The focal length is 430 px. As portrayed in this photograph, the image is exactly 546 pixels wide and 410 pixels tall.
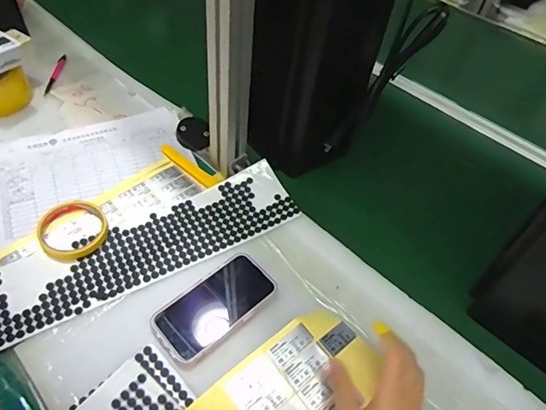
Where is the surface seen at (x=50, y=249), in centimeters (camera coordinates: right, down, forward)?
(-29.4, 5.8, 55.4)

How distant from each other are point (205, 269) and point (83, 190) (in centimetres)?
22.6

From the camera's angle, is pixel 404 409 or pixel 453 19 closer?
pixel 404 409

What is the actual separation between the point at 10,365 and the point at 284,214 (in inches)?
15.05

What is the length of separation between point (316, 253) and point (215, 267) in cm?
13.7

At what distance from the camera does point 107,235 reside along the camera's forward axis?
22.63 inches

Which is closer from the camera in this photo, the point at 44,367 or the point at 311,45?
the point at 44,367

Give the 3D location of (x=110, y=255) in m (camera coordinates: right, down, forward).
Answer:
(-0.215, 0.067, 0.558)

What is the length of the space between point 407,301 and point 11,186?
1.873ft

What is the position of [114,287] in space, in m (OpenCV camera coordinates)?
(-0.199, 0.104, 0.531)

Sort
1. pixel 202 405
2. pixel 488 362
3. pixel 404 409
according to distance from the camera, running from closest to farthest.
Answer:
pixel 404 409
pixel 202 405
pixel 488 362

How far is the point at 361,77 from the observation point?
0.629 meters

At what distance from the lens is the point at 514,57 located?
1.665m

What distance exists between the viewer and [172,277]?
54.3 centimetres

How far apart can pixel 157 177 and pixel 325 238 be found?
27.3cm

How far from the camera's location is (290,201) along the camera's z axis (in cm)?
62.9

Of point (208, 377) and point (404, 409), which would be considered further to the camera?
point (208, 377)

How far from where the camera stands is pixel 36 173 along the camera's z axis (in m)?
0.623

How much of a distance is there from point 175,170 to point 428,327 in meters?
0.420

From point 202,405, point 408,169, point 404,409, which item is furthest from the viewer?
point 408,169

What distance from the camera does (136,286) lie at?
533 millimetres

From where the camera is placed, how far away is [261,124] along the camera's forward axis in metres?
0.621

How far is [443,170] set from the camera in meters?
0.651
